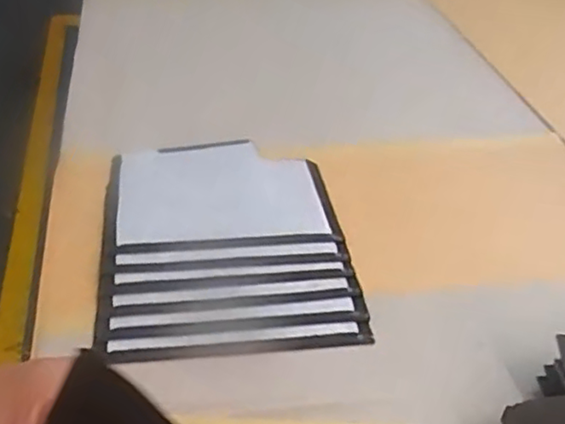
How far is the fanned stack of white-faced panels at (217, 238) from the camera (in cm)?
46.6
